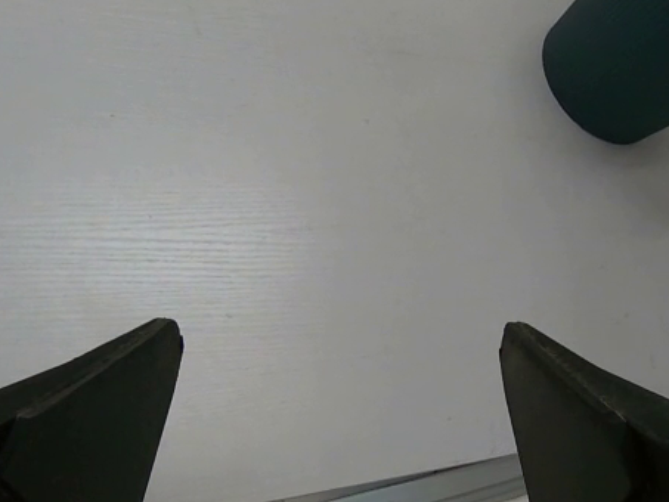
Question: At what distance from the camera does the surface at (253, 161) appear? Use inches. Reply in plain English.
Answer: The distance from the camera to the surface at (253, 161) is 18.6 in.

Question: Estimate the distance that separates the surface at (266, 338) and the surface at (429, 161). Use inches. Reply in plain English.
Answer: The distance from the surface at (266, 338) to the surface at (429, 161) is 8.9 in.

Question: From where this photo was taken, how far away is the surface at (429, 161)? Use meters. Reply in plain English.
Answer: In this image, the depth of the surface at (429, 161) is roughly 0.532 m.

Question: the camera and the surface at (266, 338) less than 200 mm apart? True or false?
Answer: false

